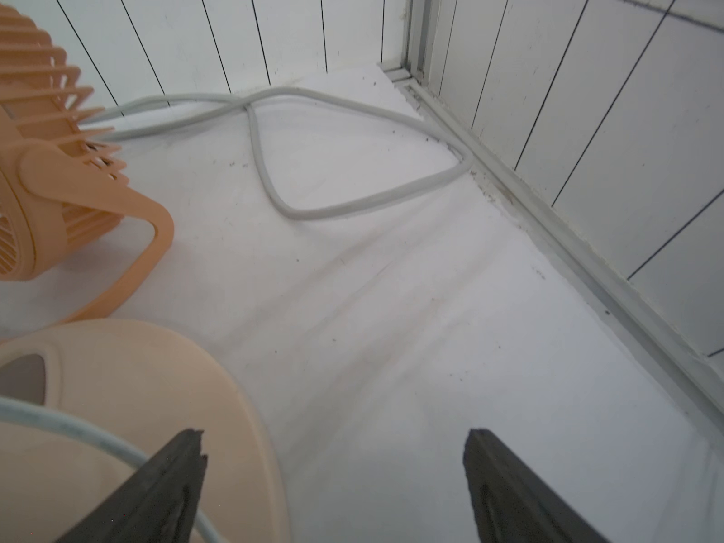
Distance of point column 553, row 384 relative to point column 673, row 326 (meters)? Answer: Best guess: 0.109m.
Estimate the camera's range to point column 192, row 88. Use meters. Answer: The camera is 0.352m from point column 192, row 88.
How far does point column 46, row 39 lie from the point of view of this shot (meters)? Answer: It's 0.139m away.
